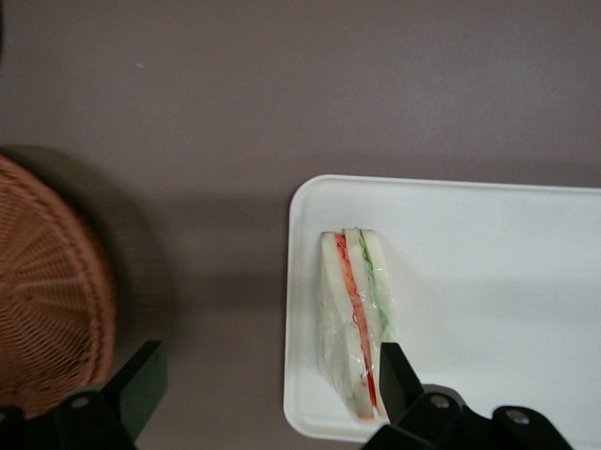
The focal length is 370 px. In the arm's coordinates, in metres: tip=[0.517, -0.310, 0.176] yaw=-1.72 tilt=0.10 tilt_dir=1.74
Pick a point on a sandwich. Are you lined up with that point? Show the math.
Sandwich: at (358, 305)
Going straight down, the gripper lands at: (307, 249)
Error right in the picture: about 0.044 m
Error up in the picture: about -0.030 m
Picture right, in the arm's axes = (cos(yaw), sin(yaw)) = (cos(-1.72), sin(-1.72)) = (-0.149, -0.989)
Picture up, in the arm's axes = (-sin(yaw), cos(yaw)) = (0.989, -0.149)
Move = error right * picture right + error up * picture up = 0.044 * (-0.149, -0.989) + (-0.030) * (0.989, -0.149) = (-0.036, -0.039) m
Goal = tip + move = (0.517, -0.310) + (-0.036, -0.039) = (0.481, -0.349) m
Length of the move = sqrt((-0.036)^2 + (-0.039)^2) = 0.053 m
Lined up (within 0.02 m)? 0.053 >= 0.02, so no
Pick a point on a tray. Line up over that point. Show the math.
Tray: at (495, 262)
Going straight down, the gripper lands at: (307, 249)
Error right in the picture: about 0.167 m
Error up in the picture: about -0.010 m
Picture right, in the arm's axes = (cos(yaw), sin(yaw)) = (cos(-1.72), sin(-1.72)) = (-0.149, -0.989)
Picture up, in the arm's axes = (-sin(yaw), cos(yaw)) = (0.989, -0.149)
Move = error right * picture right + error up * picture up = 0.167 * (-0.149, -0.989) + (-0.010) * (0.989, -0.149) = (-0.035, -0.164) m
Goal = tip + move = (0.517, -0.310) + (-0.035, -0.164) = (0.482, -0.474) m
Length of the move = sqrt((-0.035)^2 + (-0.164)^2) = 0.168 m
Lined up before moving (within 0.02 m)? 0.168 >= 0.02, so no
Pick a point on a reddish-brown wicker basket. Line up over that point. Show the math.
Reddish-brown wicker basket: at (57, 291)
Going straight down, the gripper lands at: (307, 249)
Error right in the picture: about -0.243 m
Error up in the picture: about -0.042 m
Picture right, in the arm's axes = (cos(yaw), sin(yaw)) = (cos(-1.72), sin(-1.72)) = (-0.149, -0.989)
Picture up, in the arm's axes = (-sin(yaw), cos(yaw)) = (0.989, -0.149)
Move = error right * picture right + error up * picture up = -0.243 * (-0.149, -0.989) + (-0.042) * (0.989, -0.149) = (-0.005, 0.247) m
Goal = tip + move = (0.517, -0.310) + (-0.005, 0.247) = (0.512, -0.063) m
Length of the move = sqrt((-0.005)^2 + 0.247^2) = 0.247 m
Lined up before moving (within 0.02 m)? 0.247 >= 0.02, so no
